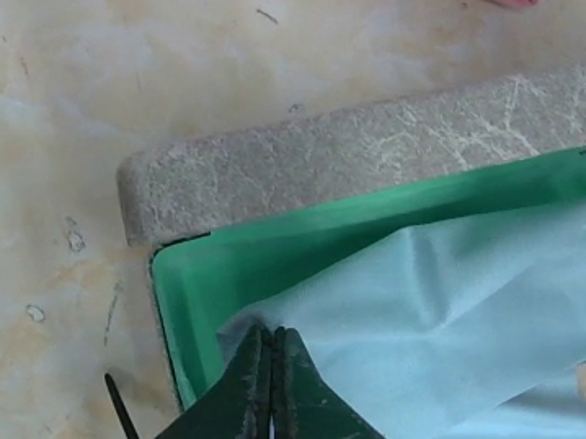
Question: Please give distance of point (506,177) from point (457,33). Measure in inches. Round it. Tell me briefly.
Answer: Around 2 inches.

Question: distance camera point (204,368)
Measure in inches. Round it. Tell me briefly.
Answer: The camera is 7 inches from point (204,368).

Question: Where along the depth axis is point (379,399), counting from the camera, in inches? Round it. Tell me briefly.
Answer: Its depth is about 7 inches.

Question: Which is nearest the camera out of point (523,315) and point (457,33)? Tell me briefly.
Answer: I'd say point (523,315).

